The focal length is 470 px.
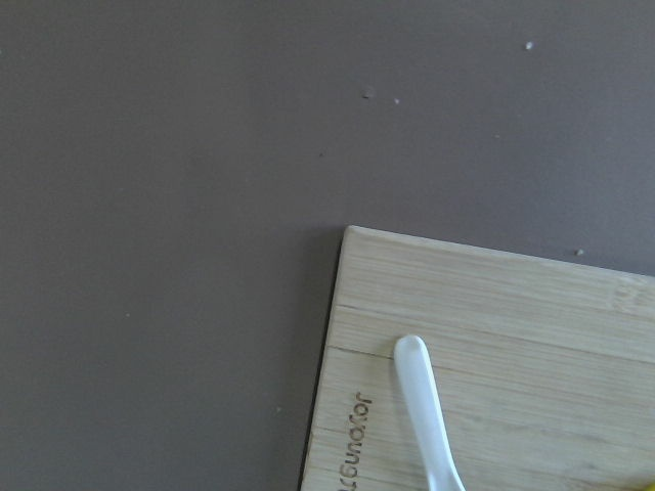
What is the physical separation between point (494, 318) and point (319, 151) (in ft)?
0.41

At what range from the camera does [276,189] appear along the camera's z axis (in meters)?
0.26

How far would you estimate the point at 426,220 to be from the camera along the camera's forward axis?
0.839 ft

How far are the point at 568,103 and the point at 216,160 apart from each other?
0.19m

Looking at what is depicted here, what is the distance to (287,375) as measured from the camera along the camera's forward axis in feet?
0.88

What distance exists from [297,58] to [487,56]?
0.327ft

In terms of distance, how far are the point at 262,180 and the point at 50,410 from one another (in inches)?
7.39

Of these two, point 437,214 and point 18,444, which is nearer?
point 437,214

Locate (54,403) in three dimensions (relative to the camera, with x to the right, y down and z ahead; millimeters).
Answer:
(-163, 95, 281)

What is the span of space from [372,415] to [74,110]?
234 millimetres

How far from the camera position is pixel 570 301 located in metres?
0.24

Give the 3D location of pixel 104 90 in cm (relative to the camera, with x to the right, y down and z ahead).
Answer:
(-12.4, -8.5, 26.1)

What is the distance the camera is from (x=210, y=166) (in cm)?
26.1

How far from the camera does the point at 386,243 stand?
242 mm

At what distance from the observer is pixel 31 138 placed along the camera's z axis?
26.7 cm

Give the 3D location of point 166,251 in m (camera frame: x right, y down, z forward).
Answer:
(-0.092, 0.004, 0.268)

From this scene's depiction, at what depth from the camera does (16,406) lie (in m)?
0.28

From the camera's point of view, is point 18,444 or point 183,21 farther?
point 18,444

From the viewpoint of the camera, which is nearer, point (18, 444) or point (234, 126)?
point (234, 126)

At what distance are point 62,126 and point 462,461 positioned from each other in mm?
284

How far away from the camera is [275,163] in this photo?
0.849 feet
